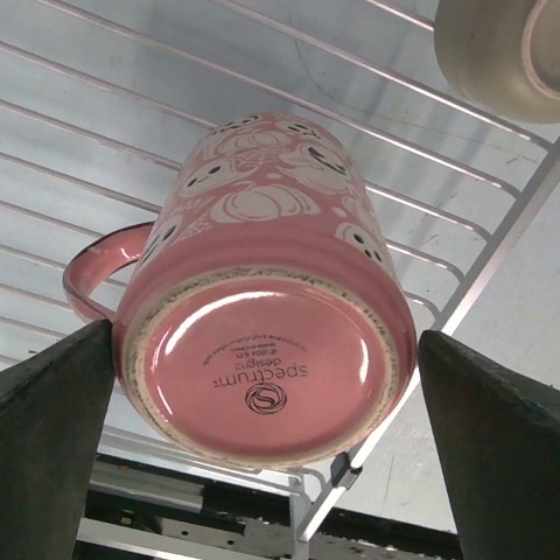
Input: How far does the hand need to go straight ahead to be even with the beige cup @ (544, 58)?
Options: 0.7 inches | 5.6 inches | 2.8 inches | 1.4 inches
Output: 2.8 inches
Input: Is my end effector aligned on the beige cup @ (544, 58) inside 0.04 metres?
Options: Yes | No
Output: No
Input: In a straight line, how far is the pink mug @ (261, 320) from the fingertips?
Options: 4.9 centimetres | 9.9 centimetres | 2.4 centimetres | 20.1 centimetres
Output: 2.4 centimetres
